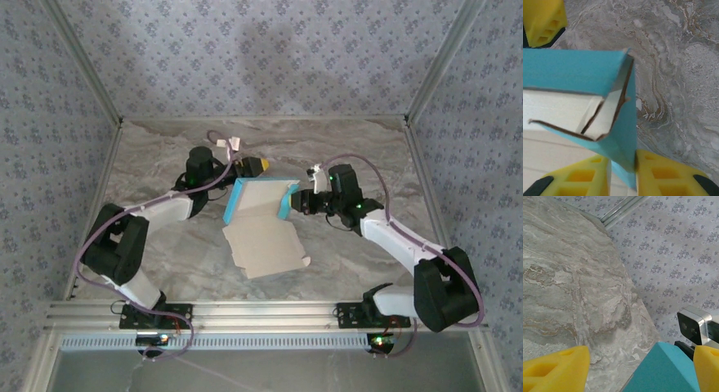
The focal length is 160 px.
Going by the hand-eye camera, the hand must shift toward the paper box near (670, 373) down.
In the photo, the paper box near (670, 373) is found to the right of the gripper.
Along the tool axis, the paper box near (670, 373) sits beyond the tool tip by 0.037 meters.
